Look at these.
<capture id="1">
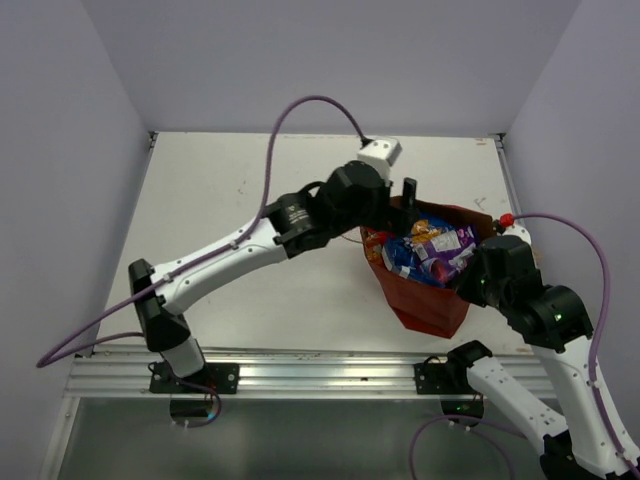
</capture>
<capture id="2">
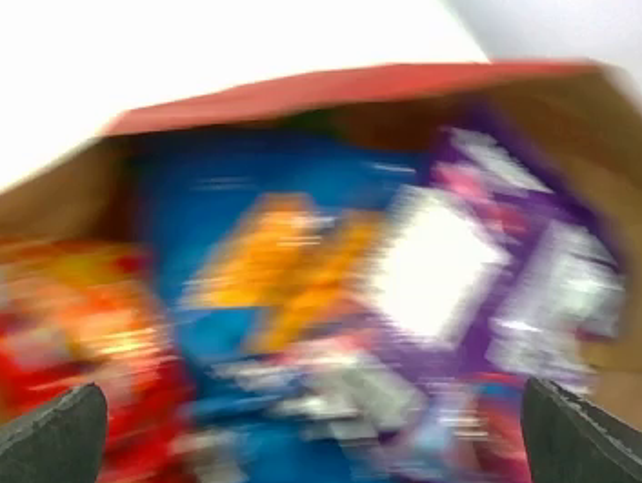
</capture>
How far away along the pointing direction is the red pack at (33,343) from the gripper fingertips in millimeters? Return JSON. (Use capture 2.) {"answer_mm": 67}
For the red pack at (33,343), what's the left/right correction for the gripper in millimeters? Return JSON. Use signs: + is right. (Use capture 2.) {"right_mm": -104}
